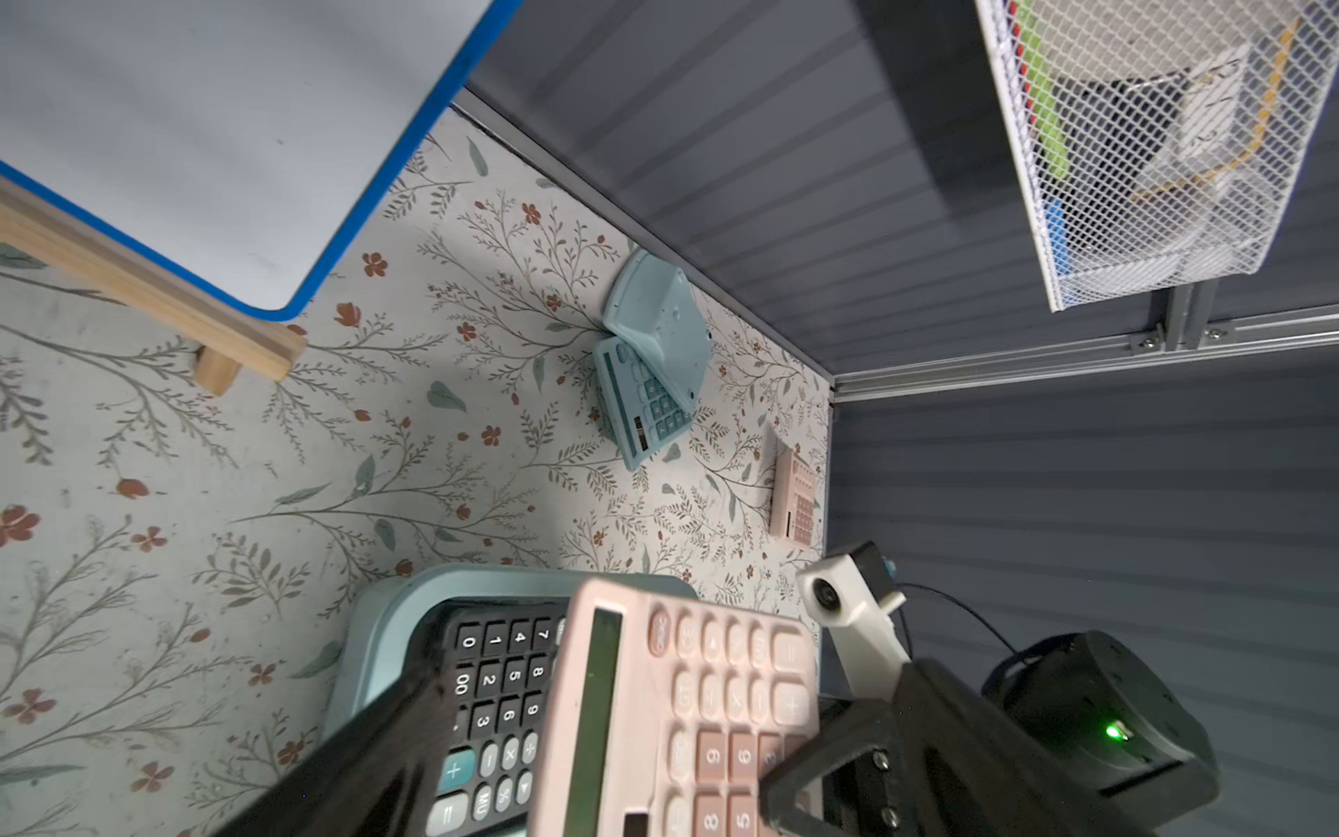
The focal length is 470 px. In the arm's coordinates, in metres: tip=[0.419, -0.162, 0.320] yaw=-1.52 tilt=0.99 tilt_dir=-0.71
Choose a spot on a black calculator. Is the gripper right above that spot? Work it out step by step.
Black calculator: pixel (490, 640)
Where the gripper would land: (403, 590)
Offset right in the picture: about 0.068 m
Offset up in the picture: about -0.041 m
Picture right, in the arm's axes = (cos(yaw), sin(yaw)) = (cos(-1.52), sin(-1.52)) = (0.051, -0.999)
Picture up, in the arm's axes = (-sin(yaw), cos(yaw)) = (0.999, 0.051)
Move = offset right * picture right + offset up * picture up = 0.068 * (0.051, -0.999) + (-0.041) * (0.999, 0.051) = (-0.037, -0.070) m
New position = tip + move = (0.419, -0.162) + (-0.037, -0.070) = (0.382, -0.232) m
Length of the move = sqrt((-0.037)^2 + (-0.070)^2) = 0.079 m
Lined up (within 0.02 m)? 0.079 >= 0.02, so no
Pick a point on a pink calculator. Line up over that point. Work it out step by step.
Pink calculator: pixel (685, 690)
Where the gripper would land: (403, 590)
Offset right in the picture: about 0.079 m
Offset up in the picture: about -0.035 m
Picture right, in the arm's axes = (cos(yaw), sin(yaw)) = (cos(-1.52), sin(-1.52)) = (0.051, -0.999)
Picture up, in the arm's axes = (-sin(yaw), cos(yaw)) = (0.999, 0.051)
Move = offset right * picture right + offset up * picture up = 0.079 * (0.051, -0.999) + (-0.035) * (0.999, 0.051) = (-0.031, -0.081) m
New position = tip + move = (0.419, -0.162) + (-0.031, -0.081) = (0.388, -0.243) m
Length of the move = sqrt((-0.031)^2 + (-0.081)^2) = 0.087 m
Lined up before the move (within 0.02 m)? 0.087 >= 0.02, so no
